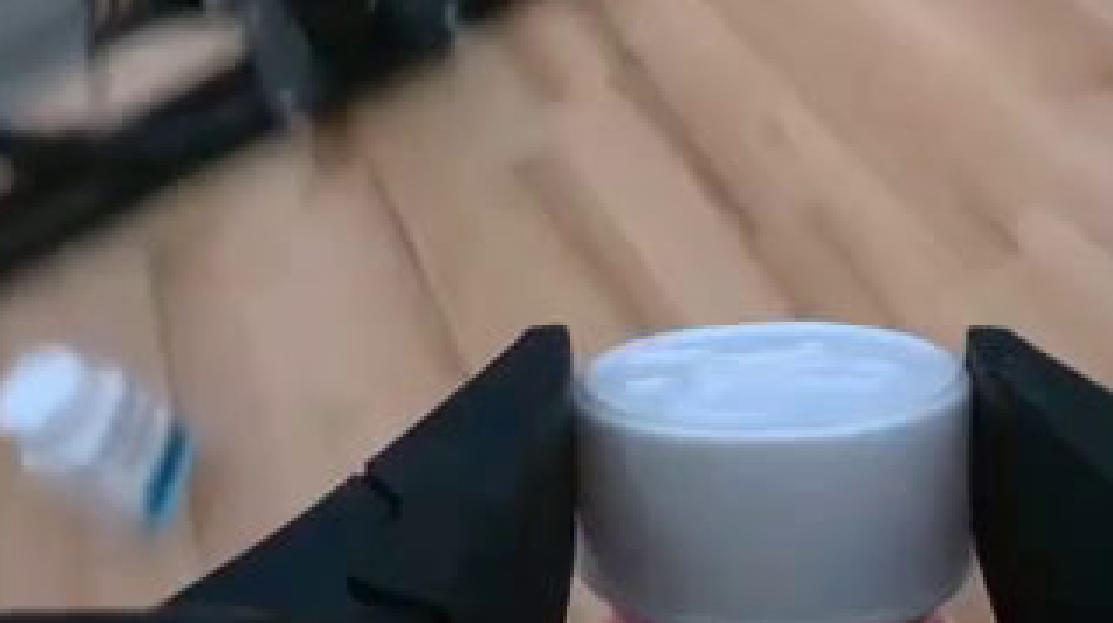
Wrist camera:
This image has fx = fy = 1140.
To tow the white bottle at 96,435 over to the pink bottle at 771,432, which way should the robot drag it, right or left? right
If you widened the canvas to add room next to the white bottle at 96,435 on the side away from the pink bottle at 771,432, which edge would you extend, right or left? left
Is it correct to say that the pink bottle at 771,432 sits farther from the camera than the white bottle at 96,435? no
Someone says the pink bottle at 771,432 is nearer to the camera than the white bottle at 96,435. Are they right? yes
